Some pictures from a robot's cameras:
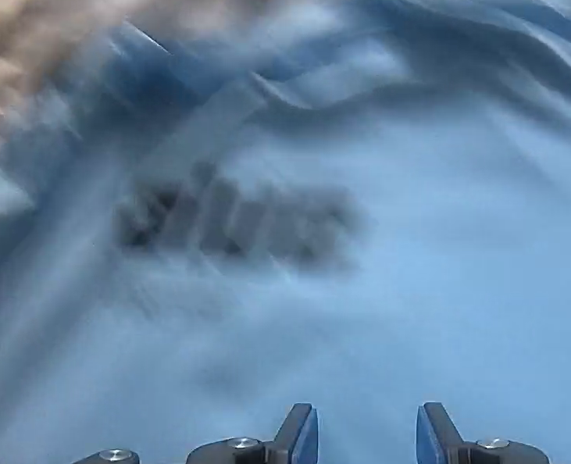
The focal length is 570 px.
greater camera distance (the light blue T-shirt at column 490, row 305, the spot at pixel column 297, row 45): The spot at pixel column 297, row 45.
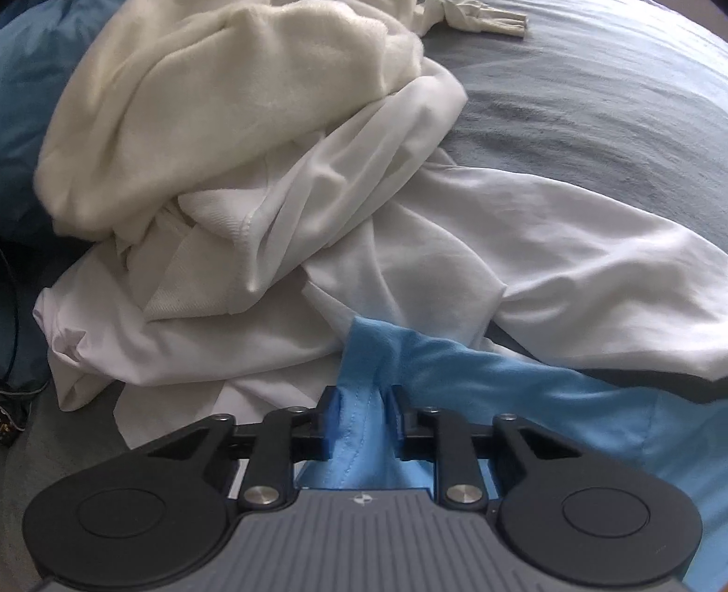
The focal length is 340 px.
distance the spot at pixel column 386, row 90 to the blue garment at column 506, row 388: 189 millimetres.
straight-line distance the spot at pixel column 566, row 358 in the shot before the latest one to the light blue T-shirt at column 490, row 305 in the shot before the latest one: 41 millimetres.
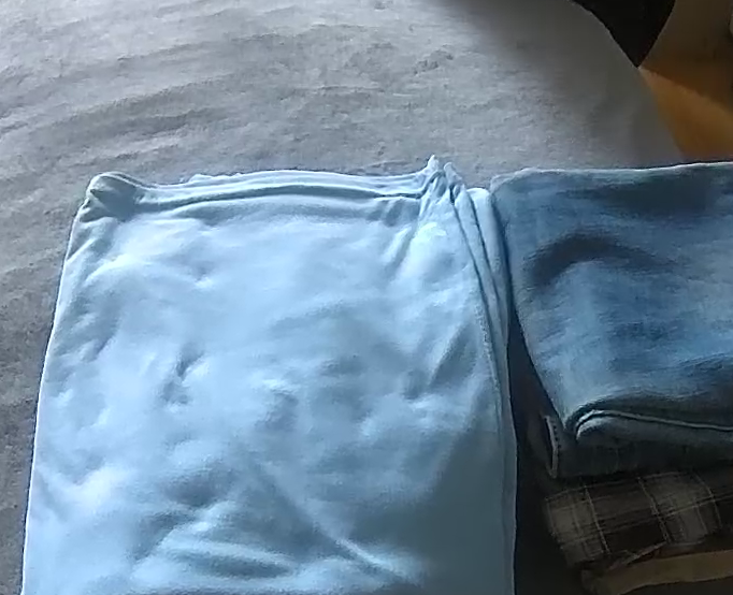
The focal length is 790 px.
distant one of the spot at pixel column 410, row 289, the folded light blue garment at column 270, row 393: The spot at pixel column 410, row 289.
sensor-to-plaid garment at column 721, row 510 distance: 379 millimetres.
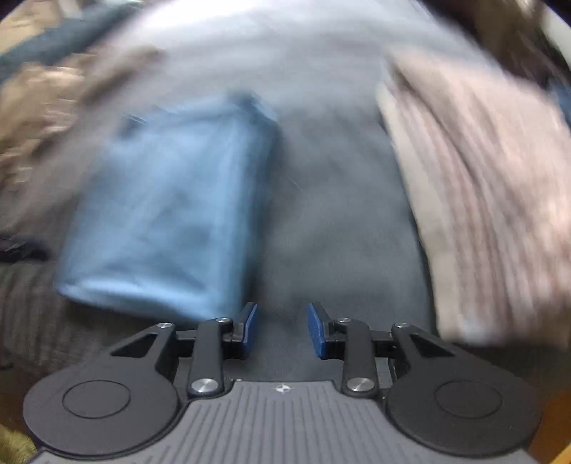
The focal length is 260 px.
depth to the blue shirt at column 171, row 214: 245 millimetres.
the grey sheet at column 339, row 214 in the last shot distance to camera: 225 millimetres.
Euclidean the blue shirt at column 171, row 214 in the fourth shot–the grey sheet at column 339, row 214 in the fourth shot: 160 millimetres.
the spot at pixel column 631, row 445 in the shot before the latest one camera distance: 374 millimetres.
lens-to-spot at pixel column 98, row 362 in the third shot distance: 374 millimetres.
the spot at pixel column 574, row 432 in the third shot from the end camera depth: 129 millimetres.
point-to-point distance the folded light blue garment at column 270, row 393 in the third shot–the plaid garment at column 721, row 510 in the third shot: 240 millimetres.
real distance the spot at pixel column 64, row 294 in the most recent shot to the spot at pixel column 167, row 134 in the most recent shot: 236 millimetres.
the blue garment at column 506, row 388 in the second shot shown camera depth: 127 millimetres.
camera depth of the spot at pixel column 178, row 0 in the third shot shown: 860 millimetres.
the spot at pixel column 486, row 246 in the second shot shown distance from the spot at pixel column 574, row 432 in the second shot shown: 104 millimetres.
